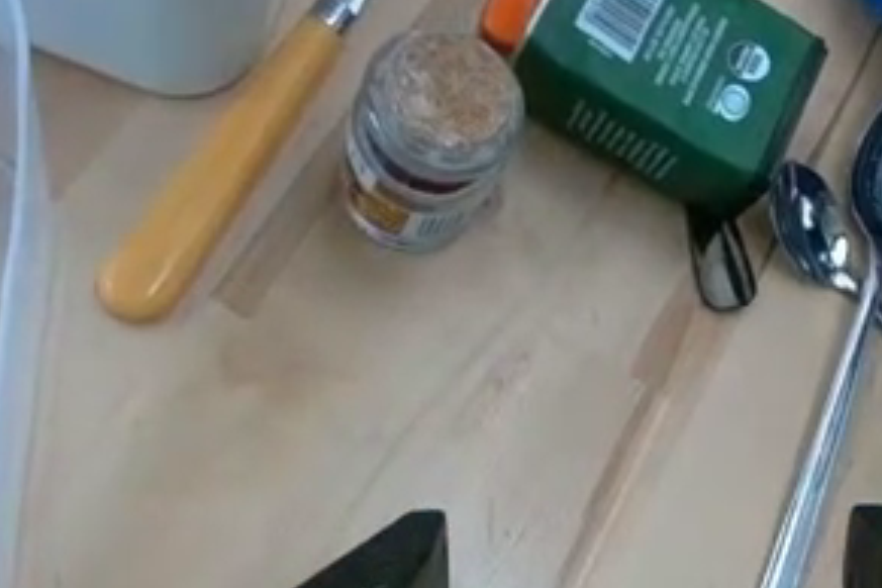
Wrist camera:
(1) Looking at the picture, what's the actual width of the small jar at (437, 110)?
a) 2.3 cm b) 6.3 cm c) 3.8 cm d) 1.4 cm
Solution: c) 3.8 cm
(2) Between the green box at (665, 65) and the small jar at (437, 110), which is nearer the lens?
a) the small jar b) the green box
Solution: a) the small jar
